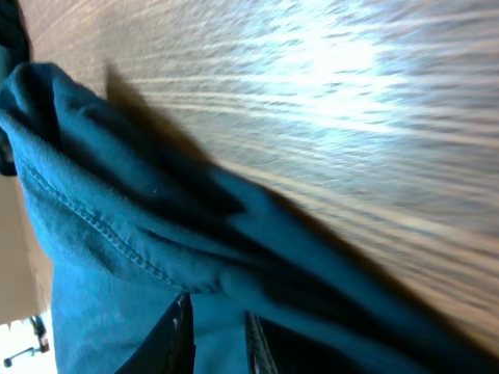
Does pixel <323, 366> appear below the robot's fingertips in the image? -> yes
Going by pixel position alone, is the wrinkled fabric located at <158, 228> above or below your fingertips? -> above
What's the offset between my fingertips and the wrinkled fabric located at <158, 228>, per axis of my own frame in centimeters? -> left: 1.9 cm; up: 2.1 cm; forward: 1.0 cm
